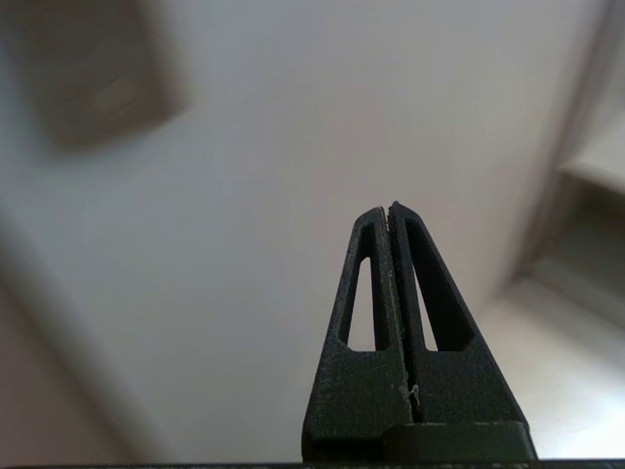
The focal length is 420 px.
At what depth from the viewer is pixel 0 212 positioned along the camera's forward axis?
0.227 m

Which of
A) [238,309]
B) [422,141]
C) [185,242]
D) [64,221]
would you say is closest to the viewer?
[64,221]

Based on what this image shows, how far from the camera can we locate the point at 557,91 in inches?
26.23

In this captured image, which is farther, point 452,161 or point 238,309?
point 452,161

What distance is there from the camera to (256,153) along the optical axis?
0.315 meters

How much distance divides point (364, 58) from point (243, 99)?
12.0cm

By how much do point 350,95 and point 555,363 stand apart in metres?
0.945

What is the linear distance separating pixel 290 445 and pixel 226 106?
46.4cm

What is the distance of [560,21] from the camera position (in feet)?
1.851

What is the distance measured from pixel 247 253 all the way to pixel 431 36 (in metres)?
0.265

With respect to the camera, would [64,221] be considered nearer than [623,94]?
Yes

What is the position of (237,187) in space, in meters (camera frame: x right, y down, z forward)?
(-0.054, -0.034, 0.316)

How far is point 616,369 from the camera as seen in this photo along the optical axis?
3.183ft

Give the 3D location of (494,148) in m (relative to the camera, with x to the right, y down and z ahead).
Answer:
(0.266, -0.125, 0.599)

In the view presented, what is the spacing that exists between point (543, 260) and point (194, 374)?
1.080 meters

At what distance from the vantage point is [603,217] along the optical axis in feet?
3.569

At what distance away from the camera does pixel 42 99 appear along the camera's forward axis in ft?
0.693

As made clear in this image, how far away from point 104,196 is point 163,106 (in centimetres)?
6.4

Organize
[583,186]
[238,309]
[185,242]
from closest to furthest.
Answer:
[185,242]
[238,309]
[583,186]

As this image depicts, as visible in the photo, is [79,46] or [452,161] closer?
[79,46]

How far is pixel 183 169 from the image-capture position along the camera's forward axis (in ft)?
0.918

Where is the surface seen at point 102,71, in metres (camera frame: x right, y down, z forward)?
(-0.100, -0.078, 0.210)

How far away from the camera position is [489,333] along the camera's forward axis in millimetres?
1024
